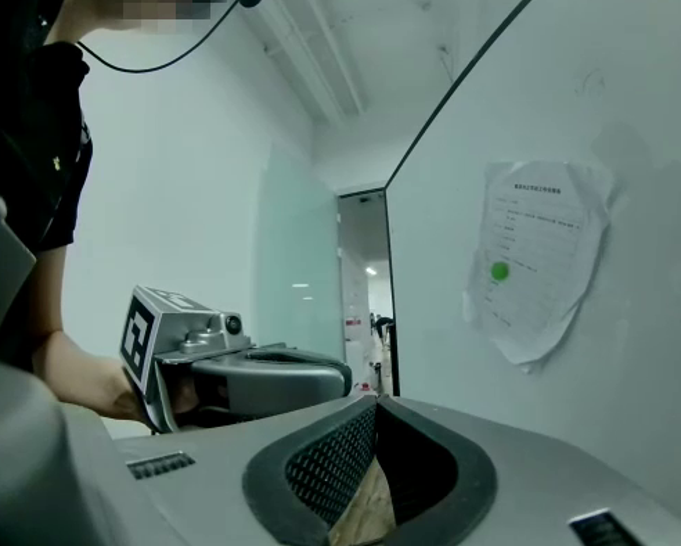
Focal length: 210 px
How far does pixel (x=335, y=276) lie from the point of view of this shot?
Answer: 196 cm.
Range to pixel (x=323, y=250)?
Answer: 188 cm.
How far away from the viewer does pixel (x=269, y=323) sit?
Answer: 129 cm.
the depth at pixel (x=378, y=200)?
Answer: 238 cm.
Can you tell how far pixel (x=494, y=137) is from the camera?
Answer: 27 cm.
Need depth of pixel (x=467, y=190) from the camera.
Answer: 36 cm.
